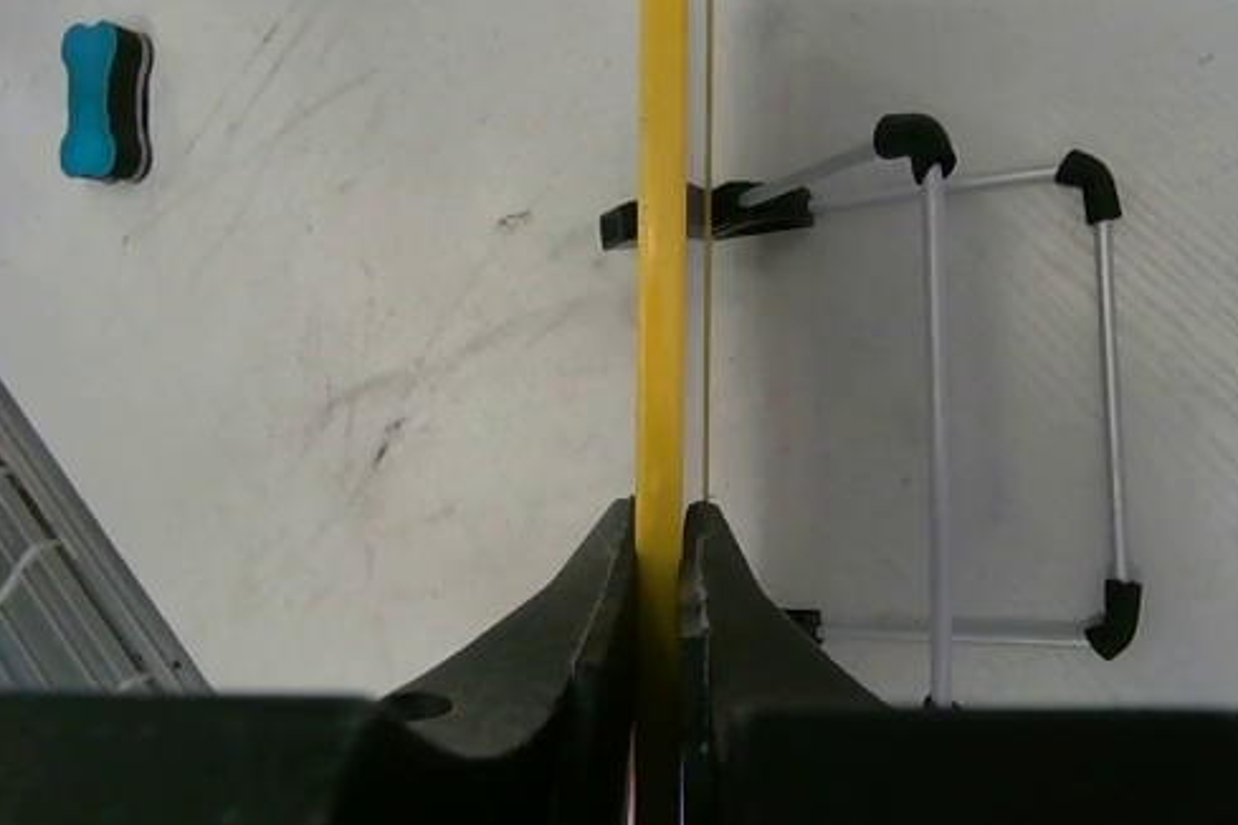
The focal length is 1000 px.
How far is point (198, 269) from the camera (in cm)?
46.2
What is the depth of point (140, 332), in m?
0.480
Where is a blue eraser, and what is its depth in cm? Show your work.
Position in the image: (105, 56)
Edge pixels: (106, 24), (106, 180)
Apparent span = 180 - 24 = 156 px
True span ≈ 7.2 cm
Depth = focal length × true span / apparent span = 1000 × 7.2 / 156 = 46.2 cm
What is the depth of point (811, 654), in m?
0.090
